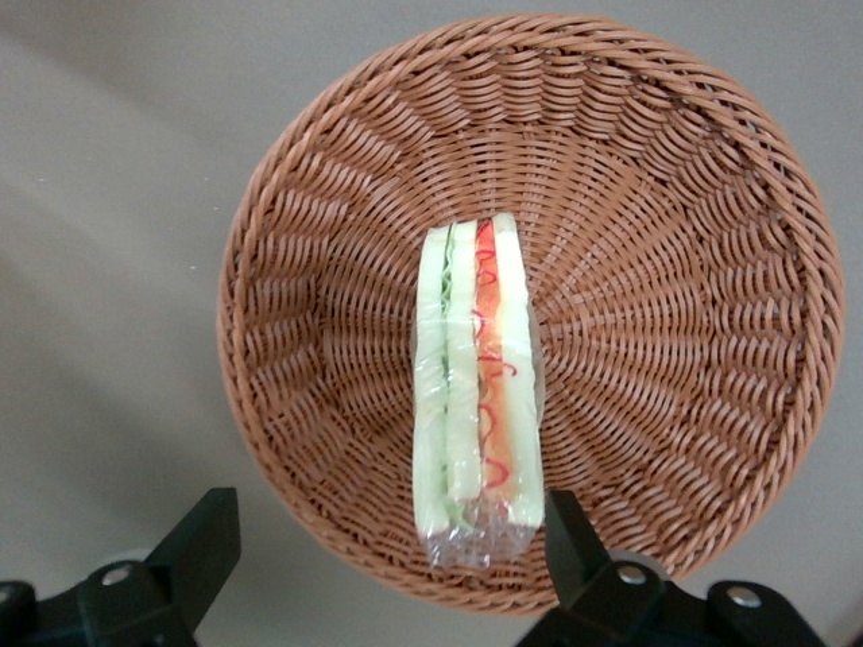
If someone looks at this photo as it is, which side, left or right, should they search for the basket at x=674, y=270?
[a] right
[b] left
a
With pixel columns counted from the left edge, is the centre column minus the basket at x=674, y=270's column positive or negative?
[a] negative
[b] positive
a
